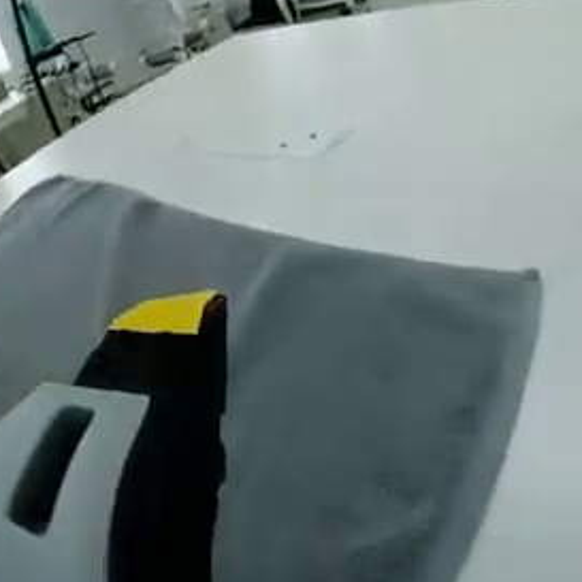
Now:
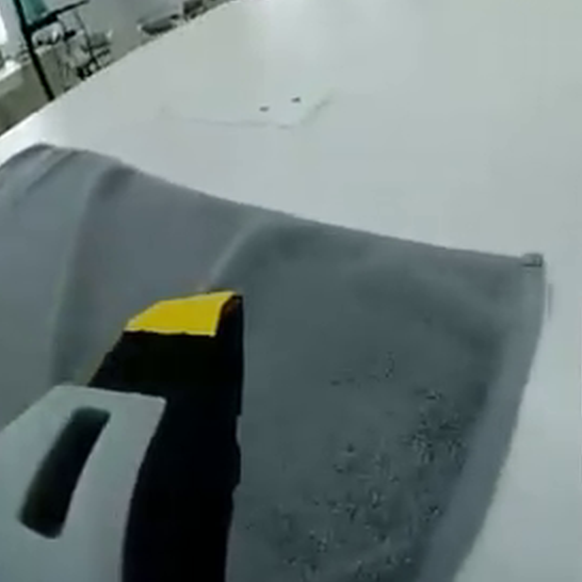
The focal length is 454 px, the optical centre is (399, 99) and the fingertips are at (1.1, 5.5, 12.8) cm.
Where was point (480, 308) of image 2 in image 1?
[484, 318]
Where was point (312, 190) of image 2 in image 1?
[332, 219]
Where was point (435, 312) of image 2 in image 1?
[445, 323]
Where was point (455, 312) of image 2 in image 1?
[462, 323]
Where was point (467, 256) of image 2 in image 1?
[474, 273]
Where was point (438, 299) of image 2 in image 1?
[447, 312]
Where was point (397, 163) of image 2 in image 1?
[408, 193]
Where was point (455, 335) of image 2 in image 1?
[462, 344]
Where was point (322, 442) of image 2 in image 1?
[348, 440]
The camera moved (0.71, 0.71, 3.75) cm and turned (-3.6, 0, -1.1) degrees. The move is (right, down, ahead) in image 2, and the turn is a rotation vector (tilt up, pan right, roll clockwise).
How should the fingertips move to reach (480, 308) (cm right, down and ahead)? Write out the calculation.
In image 1: (484, 318)
Lens distortion: too large to triangulate
Depth ≈ 19.0 cm
Right of the camera ≈ 3.7 cm
Down from the camera ≈ 9.6 cm
From the fingertips = (right, down, depth) − fingertips = (3.7, 9.6, 19.0) − (1.1, 5.5, 12.8) = (2.6, 4.1, 6.2) cm
Between the fingers? no
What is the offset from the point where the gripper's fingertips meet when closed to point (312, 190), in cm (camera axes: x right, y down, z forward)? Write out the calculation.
In image 1: (332, 219)
Lens distortion: small
Without the rotation = (332, 219) rotated by (3.6, 0, 1.1) degrees = (331, 188)
Disparity in x = 331 − 312 = 19 px
Pixels from centre = 331 − 399 = -68 px
Depth = (focal length × move right − pixels from centre × move ahead) / disparity = (454 × 0.71 − (-68) × 3.75) / 19 = (322.34 − (-255)) / 19 = 577.34 / 19 = 30.4 cm
Right of the camera ≈ -6.0 cm
Down from the camera ≈ 6.3 cm
From the fingertips = (right, down, depth) − fingertips = (-6.0, 6.3, 30.4) − (1.1, 5.5, 12.8) = (-7.1, 0.8, 17.6) cm
Between the fingers? no
